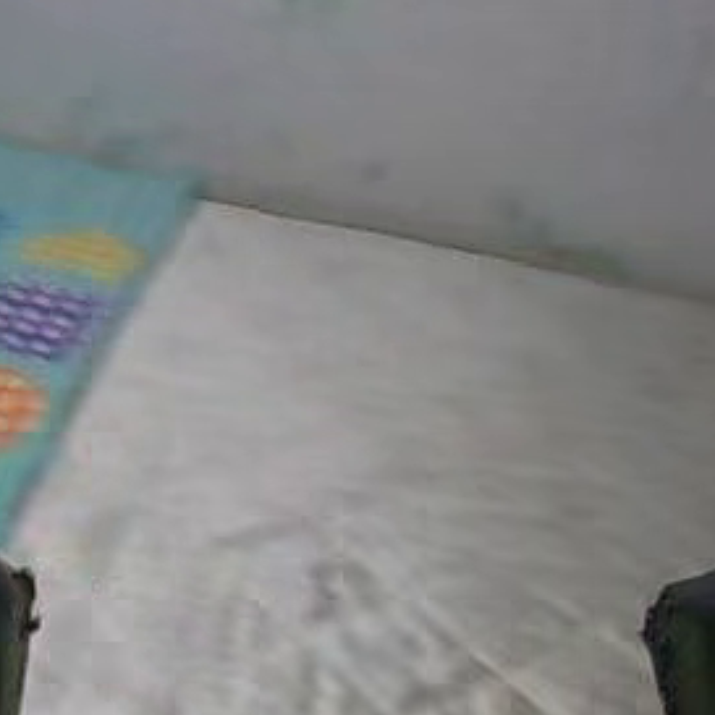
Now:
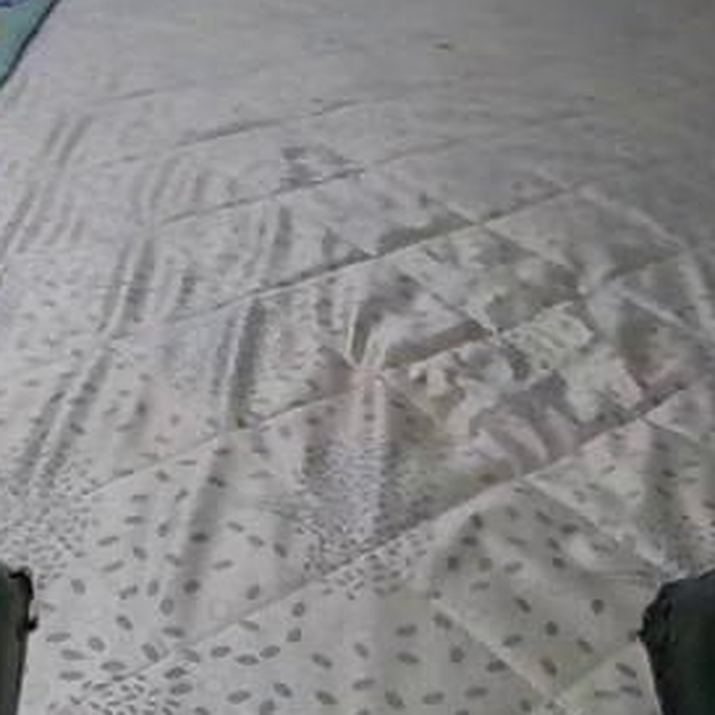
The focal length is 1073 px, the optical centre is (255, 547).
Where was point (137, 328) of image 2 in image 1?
out of view
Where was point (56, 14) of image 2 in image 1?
[101, 369]
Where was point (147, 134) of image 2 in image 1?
[180, 542]
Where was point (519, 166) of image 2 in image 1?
[540, 589]
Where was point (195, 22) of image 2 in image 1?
[233, 382]
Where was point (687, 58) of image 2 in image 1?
[704, 434]
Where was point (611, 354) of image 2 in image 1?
out of view
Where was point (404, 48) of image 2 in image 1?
[433, 418]
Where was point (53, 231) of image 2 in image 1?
[81, 683]
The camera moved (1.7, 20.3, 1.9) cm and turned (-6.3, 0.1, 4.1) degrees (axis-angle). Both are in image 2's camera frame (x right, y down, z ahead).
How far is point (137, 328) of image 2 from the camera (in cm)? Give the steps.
In image 1: out of view, so can't triangulate
Depth ≈ 55.9 cm
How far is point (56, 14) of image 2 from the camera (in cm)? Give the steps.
In image 1: (101, 369)
Lens distortion: small
Corrected for the turn = (101, 369) rotated by (6.3, -0.1, -4.1) degrees = (78, 257)
Shift in y = 257 - 14 = 243 px
Pixels from centre = 257 - 547 = -290 px
Depth = (focal length * move down - pixels from centre * move ahead) / shift = (1073 * 20.3 - (-290) * 1.9) / 243 = (21781.9 - (-551)) / 243 = 22332.9 / 243 = 91.9 cm
